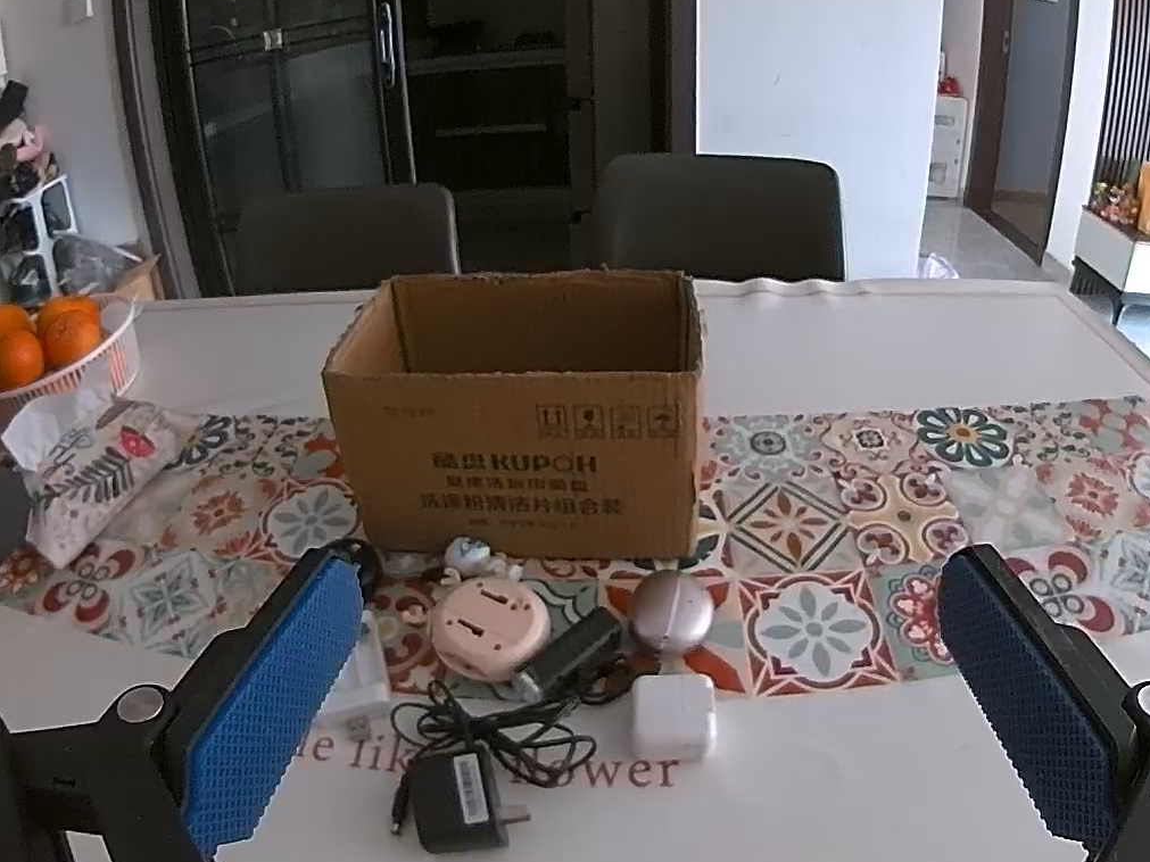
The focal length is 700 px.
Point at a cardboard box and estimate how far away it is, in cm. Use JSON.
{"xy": [523, 446], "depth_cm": 40.8}
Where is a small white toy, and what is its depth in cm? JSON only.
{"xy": [478, 554], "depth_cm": 43.7}
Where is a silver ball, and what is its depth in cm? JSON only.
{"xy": [673, 613], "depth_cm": 39.3}
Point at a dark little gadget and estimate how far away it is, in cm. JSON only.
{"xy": [575, 651], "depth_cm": 37.0}
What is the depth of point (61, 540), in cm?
39.7
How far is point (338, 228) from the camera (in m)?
0.91
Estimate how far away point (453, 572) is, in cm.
41.9
